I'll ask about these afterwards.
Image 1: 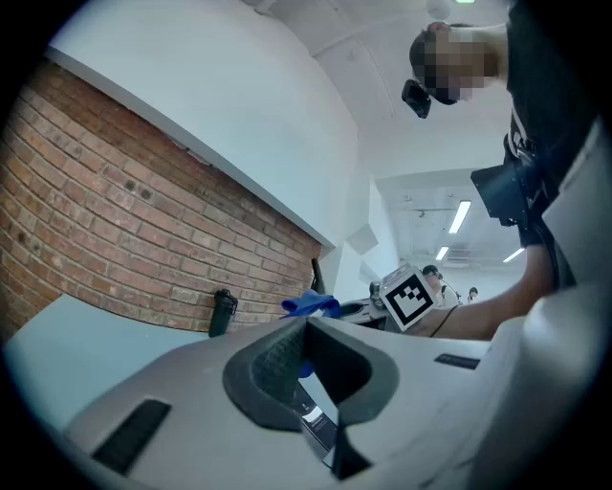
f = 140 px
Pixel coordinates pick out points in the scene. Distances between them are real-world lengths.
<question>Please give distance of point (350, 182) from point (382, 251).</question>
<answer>174.8 cm.</answer>
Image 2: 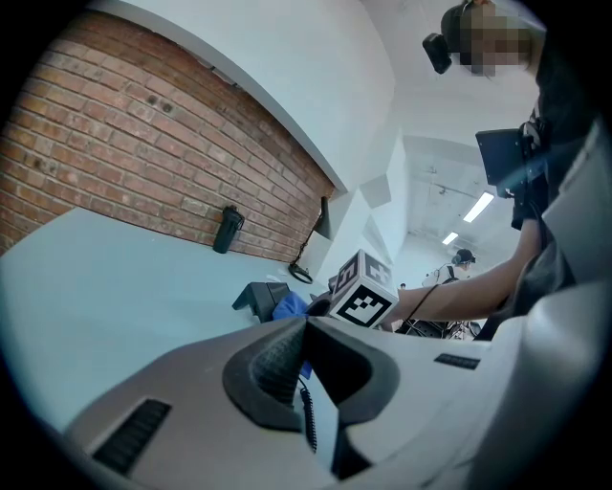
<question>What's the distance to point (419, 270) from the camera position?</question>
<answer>447.0 cm.</answer>
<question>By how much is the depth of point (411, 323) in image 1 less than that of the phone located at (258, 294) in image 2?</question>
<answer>12.8 cm.</answer>
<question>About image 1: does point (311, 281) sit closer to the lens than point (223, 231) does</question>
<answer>Nope.</answer>
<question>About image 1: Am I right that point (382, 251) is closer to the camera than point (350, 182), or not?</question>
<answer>Nope.</answer>
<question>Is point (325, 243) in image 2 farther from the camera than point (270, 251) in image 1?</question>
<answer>Yep.</answer>
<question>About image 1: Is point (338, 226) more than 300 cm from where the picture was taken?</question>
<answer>Nope.</answer>
